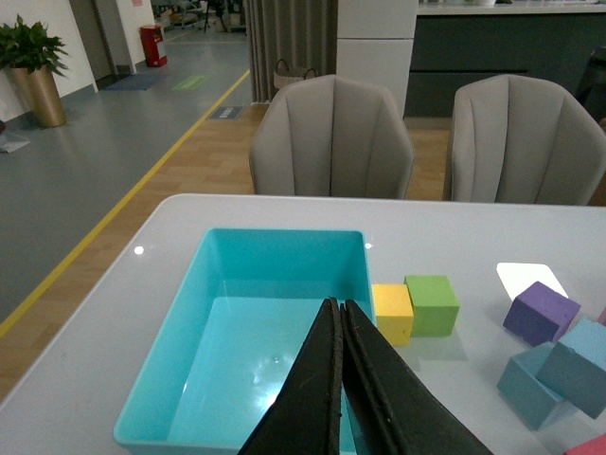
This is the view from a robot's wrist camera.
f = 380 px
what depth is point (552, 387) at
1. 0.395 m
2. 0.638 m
1
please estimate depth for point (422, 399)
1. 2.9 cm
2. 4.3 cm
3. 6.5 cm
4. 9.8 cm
3
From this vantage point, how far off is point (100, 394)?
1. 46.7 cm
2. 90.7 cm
1
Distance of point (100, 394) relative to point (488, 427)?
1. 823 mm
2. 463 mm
2
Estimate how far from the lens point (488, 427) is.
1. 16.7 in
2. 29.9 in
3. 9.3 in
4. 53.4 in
1
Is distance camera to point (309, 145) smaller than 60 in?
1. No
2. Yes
2
